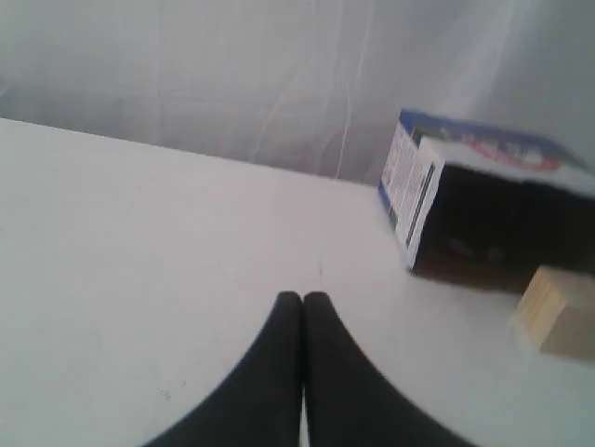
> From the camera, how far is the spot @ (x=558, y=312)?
The distance from the camera to the spot @ (x=558, y=312) comes out to 44.6 cm.
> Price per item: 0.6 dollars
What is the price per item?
The price per item is 0.6 dollars.
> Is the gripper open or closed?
closed
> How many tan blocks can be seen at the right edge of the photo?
There is one tan block at the right edge.
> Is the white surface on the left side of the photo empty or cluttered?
mostly empty
